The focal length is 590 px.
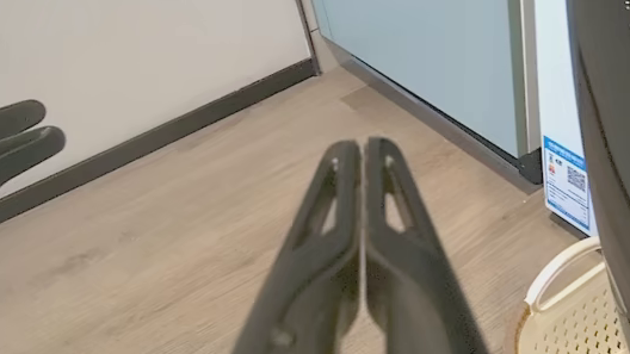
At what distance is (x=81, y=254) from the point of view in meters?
0.94

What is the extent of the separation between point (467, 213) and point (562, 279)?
1.020 ft

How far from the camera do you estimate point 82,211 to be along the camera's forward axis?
3.366ft

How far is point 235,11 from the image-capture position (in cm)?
106.4

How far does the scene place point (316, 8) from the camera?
108.1 centimetres

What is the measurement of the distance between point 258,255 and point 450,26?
15.85 inches

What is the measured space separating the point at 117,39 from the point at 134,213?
301 millimetres

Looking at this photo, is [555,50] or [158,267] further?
[158,267]

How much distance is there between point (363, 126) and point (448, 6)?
0.39 meters

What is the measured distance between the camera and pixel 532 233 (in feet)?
2.45

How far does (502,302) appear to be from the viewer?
2.235 feet

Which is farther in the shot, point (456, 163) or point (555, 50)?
point (456, 163)

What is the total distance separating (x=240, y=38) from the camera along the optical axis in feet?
3.61

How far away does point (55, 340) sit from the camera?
0.82 meters

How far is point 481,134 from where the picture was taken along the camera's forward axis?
77.0 centimetres

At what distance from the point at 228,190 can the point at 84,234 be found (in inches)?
9.30

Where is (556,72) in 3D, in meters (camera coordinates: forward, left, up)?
(0.570, -0.246, 0.106)

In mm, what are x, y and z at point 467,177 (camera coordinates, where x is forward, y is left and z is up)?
(856, -223, 0)

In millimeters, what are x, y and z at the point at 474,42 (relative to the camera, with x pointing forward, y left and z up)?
(671, -190, 160)

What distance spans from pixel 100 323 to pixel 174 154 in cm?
35.7
